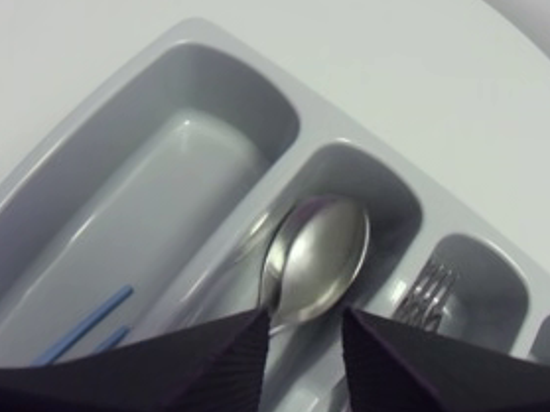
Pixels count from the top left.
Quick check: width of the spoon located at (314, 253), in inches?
I'd say 1.7 inches.
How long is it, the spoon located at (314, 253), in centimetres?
It measures roughly 6.9 centimetres.
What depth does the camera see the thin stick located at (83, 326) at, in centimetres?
Somewhere near 18.9 centimetres.
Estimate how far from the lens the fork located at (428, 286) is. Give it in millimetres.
Roughly 210 millimetres from the viewpoint.
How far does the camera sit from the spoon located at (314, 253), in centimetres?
20.0 centimetres.
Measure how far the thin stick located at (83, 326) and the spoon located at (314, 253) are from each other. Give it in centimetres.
It's about 11.6 centimetres.
